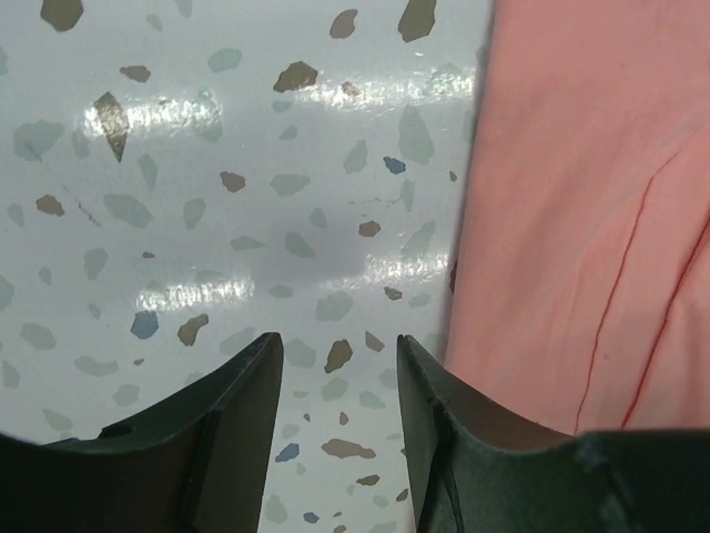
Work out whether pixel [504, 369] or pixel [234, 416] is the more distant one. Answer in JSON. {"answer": "pixel [504, 369]"}
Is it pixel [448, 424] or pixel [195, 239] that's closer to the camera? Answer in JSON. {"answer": "pixel [448, 424]"}
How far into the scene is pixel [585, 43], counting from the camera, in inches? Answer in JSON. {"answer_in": 7.6}
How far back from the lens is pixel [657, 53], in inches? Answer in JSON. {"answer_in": 7.9}
